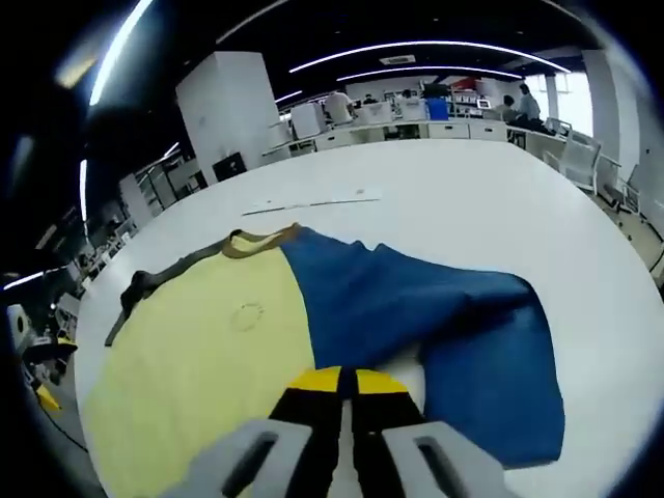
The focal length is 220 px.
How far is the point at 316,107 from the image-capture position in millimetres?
1894

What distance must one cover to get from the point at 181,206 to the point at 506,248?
1.434 meters

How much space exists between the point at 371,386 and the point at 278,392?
0.066 m

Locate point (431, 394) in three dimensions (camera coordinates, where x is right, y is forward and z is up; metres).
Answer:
(0.048, 0.096, -0.069)

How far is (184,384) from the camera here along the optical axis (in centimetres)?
13.1

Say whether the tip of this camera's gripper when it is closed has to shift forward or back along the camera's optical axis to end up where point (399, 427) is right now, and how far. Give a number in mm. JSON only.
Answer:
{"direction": "back", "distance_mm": 70}

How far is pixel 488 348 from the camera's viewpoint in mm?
97

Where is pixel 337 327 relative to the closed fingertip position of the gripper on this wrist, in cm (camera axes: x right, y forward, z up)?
(-1.5, 1.8, 1.4)

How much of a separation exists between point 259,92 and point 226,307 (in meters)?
3.389

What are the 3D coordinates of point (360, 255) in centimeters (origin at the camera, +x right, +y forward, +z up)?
(1.7, 21.0, 1.0)

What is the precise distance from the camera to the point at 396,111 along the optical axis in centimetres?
172.0

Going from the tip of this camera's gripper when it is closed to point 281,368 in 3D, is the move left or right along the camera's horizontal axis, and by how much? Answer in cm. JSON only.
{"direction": "left", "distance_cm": 5.2}

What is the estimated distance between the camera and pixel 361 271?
191mm

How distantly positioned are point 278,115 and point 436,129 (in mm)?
2356

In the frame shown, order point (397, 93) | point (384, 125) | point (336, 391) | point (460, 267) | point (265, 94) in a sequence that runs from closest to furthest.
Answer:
point (336, 391) → point (460, 267) → point (384, 125) → point (265, 94) → point (397, 93)

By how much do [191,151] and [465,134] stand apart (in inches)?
138.50

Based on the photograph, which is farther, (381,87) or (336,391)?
(381,87)

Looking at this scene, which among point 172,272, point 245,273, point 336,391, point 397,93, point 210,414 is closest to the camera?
point 336,391

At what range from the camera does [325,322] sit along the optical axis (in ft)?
0.504

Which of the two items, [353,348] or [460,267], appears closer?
[353,348]

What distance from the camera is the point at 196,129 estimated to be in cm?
206.6

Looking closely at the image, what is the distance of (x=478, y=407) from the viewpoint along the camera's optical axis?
0.077m

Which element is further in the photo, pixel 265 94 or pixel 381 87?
pixel 381 87

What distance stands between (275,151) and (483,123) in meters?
2.572

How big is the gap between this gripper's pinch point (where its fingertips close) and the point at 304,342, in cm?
4.1

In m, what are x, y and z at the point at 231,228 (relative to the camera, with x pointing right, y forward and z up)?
(-0.217, 0.384, 0.074)

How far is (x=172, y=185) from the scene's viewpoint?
434.4cm
